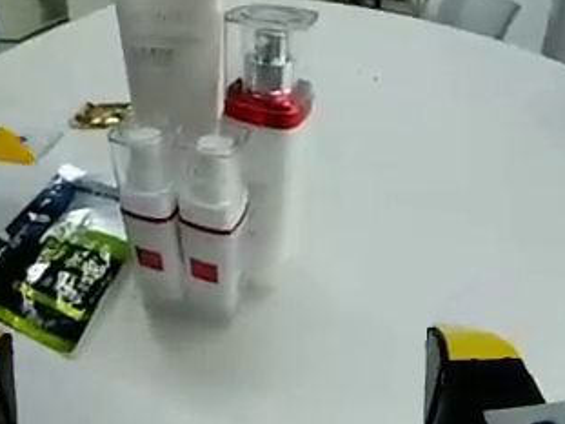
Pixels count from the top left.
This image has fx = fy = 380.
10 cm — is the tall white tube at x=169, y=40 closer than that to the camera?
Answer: No.
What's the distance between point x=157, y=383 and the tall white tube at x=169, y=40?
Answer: Approx. 18.0 cm.
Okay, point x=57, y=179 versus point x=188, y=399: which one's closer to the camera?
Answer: Point x=188, y=399.
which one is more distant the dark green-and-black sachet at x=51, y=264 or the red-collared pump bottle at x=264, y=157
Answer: The dark green-and-black sachet.
